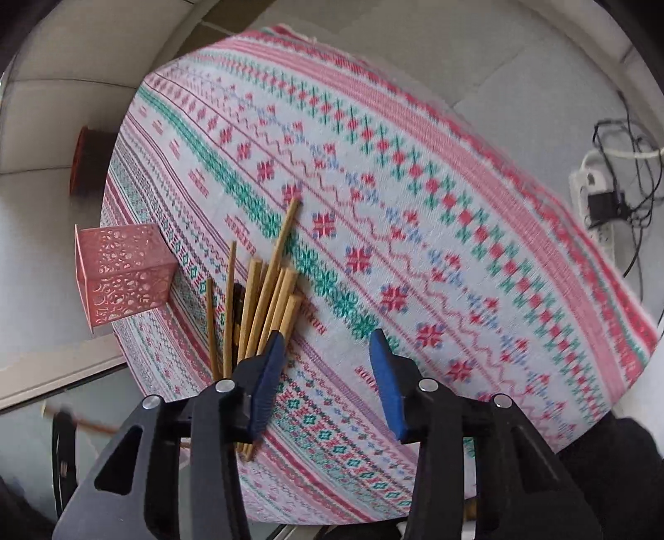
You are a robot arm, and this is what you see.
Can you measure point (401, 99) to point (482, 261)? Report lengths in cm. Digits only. 9.8
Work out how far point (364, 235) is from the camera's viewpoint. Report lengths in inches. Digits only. 5.4
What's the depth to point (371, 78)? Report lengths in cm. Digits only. 12.0
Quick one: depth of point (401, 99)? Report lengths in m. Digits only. 0.115
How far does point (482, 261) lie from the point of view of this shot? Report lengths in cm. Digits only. 10.9
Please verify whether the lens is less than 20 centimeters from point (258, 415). Yes.
